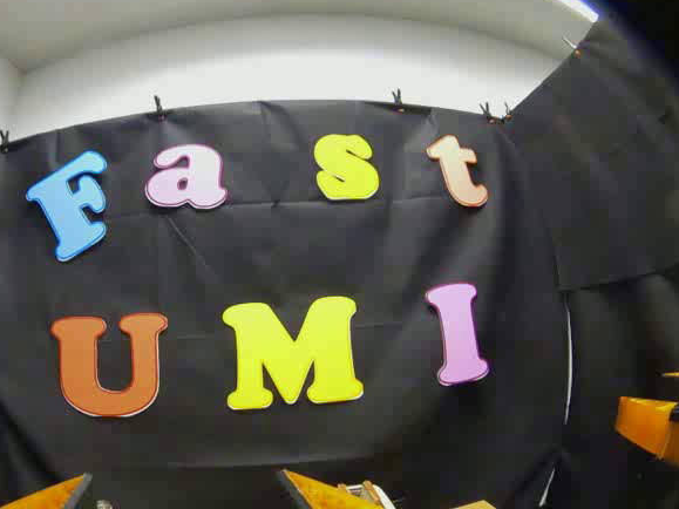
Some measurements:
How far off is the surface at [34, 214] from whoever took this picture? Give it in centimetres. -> 79.8 cm.
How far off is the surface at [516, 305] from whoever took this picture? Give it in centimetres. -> 103.3 cm.
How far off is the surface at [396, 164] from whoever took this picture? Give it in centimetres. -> 109.8 cm.
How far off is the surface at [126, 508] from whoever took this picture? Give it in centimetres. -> 57.4 cm.
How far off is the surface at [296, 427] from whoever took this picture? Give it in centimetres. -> 76.7 cm.
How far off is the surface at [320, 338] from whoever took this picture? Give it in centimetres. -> 85.2 cm.
